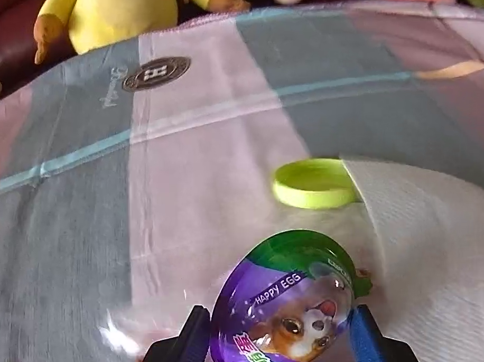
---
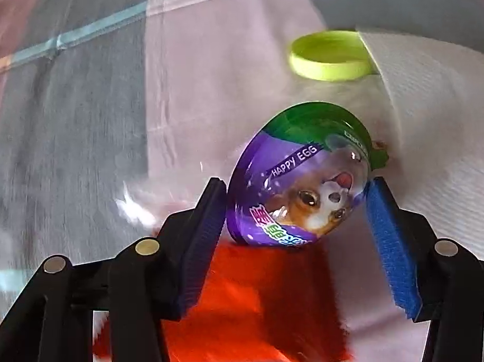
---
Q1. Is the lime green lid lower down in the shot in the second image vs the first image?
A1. no

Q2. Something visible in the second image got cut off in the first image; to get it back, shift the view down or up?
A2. down

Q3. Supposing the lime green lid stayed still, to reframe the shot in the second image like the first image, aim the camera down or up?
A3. up

